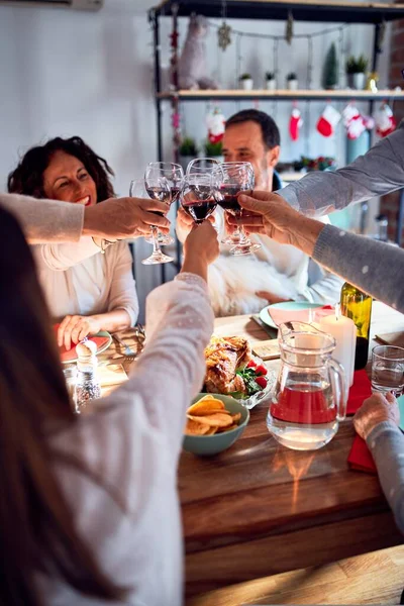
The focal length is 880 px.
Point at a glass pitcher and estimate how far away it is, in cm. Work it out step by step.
Location: (306, 389)
Edges: (305, 449), (307, 324)
Size in pixels = √((307 - 305)² + (449 - 324)²) = 125 px
Physical size ≈ 21.3 cm
Distance from the camera = focal length × physical size / size in pixels = 880 × 21.3 / 125 = 150.0 cm
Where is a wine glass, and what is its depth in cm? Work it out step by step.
Location: (229, 200)
Edges: (230, 162), (240, 254)
Size in pixels = √((240 - 230)² + (254 - 162)²) = 93 px
Physical size ≈ 18.1 cm
Distance from the camera = focal length × physical size / size in pixels = 880 × 18.1 / 93 = 171.3 cm
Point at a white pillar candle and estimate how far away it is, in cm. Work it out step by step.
Location: (342, 341)
Edges: (335, 316), (351, 384)
Size in pixels = √((351 - 335)² + (384 - 316)²) = 70 px
Physical size ≈ 13.0 cm
Distance from the camera = focal length × physical size / size in pixels = 880 × 13.0 / 70 = 163.4 cm
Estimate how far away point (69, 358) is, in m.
1.889
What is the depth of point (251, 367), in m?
1.740
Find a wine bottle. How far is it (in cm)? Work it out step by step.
Location: (360, 318)
Edges: (350, 284), (365, 366)
Size in pixels = √((365 - 350)² + (366 - 284)²) = 83 px
Physical size ≈ 17.5 cm
Distance from the camera = focal length × physical size / size in pixels = 880 × 17.5 / 83 = 185.5 cm
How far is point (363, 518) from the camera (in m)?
1.402
